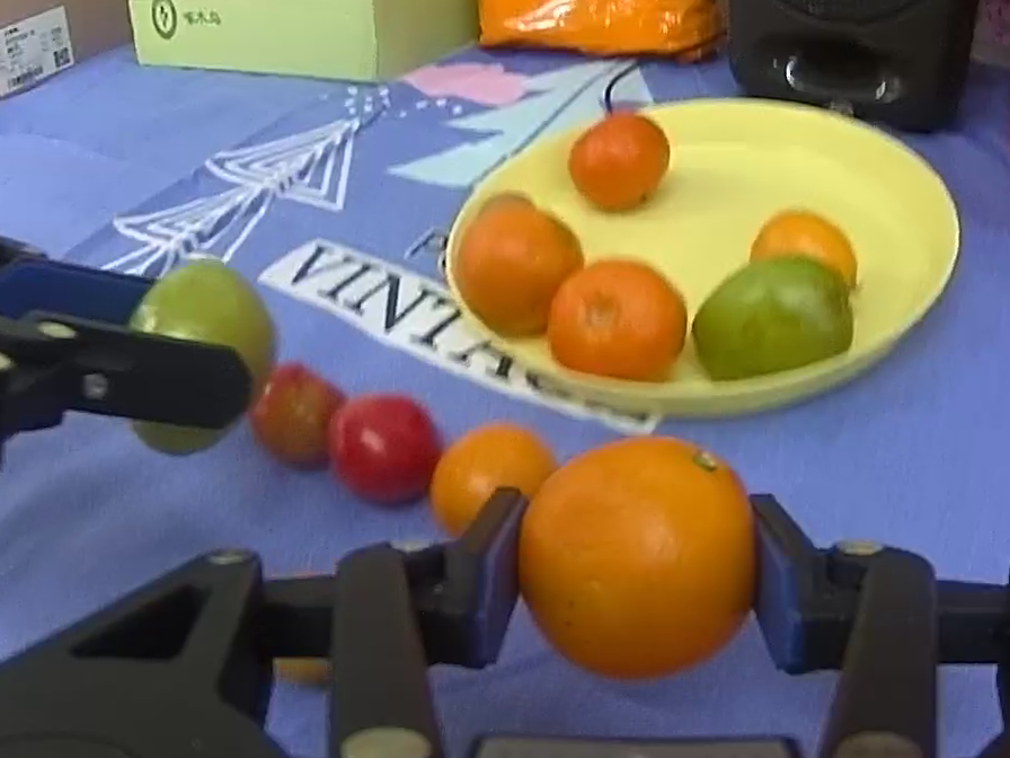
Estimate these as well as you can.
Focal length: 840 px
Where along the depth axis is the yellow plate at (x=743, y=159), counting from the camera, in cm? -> 36.0 centimeters
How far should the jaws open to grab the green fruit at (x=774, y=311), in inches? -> 1.3 inches
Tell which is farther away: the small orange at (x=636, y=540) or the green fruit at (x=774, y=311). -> the green fruit
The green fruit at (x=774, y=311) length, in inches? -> 1.8 inches
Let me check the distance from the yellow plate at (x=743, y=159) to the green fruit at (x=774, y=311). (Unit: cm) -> 14.4 centimeters
